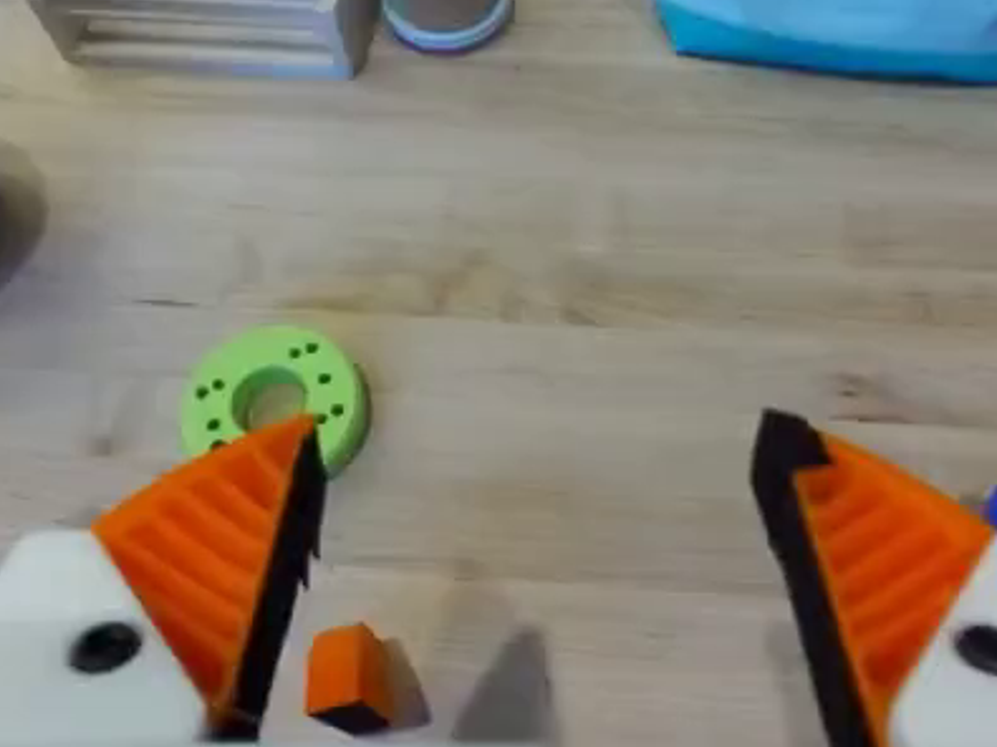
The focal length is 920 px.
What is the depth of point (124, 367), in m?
0.483
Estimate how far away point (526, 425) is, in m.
0.462
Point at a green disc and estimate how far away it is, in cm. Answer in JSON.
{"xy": [276, 364], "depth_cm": 45.9}
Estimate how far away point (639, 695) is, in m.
0.406
